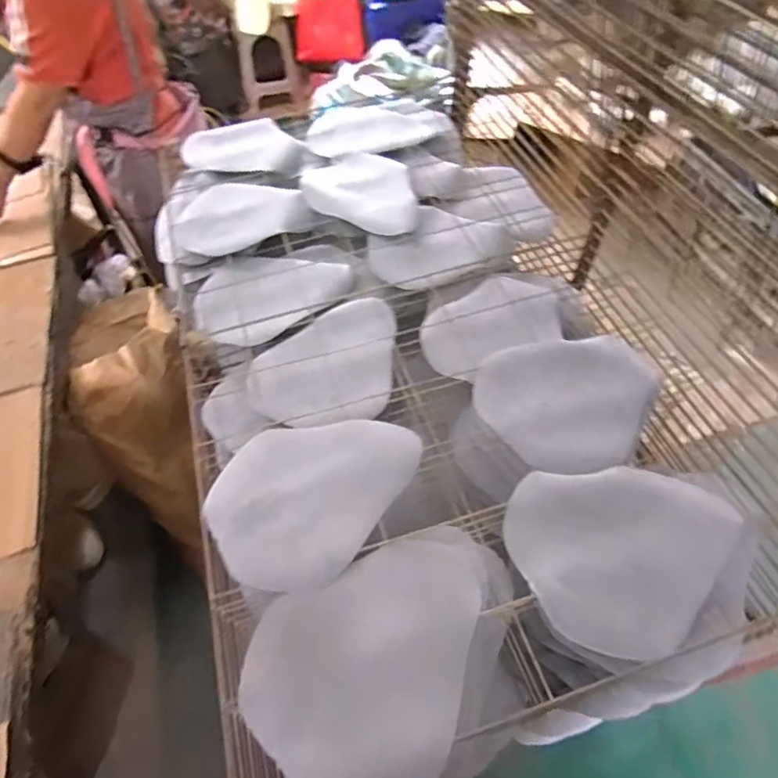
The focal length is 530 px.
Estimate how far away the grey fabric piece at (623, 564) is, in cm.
56.6
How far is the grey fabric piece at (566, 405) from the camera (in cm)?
68.2
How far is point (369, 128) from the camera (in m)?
1.142
